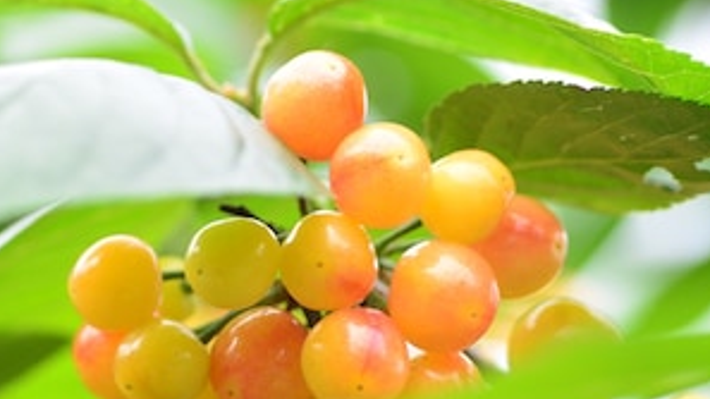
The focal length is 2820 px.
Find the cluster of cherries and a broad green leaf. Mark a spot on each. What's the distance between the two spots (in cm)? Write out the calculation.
Cluster of cherries: pixel (326, 295), depth ≈ 34.6 cm
Broad green leaf: pixel (574, 53), depth ≈ 37.8 cm
Gap in the image plane ≈ 4.7 cm
Depth gap = 37.8 − 34.6 = 3.2 cm
Distance = √(gap in the image plane² + depth gap²) = √(4.7² + 3.2²) = 5.7 cm
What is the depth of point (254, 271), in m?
0.351
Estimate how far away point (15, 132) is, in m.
0.310
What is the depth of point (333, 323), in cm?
34.4
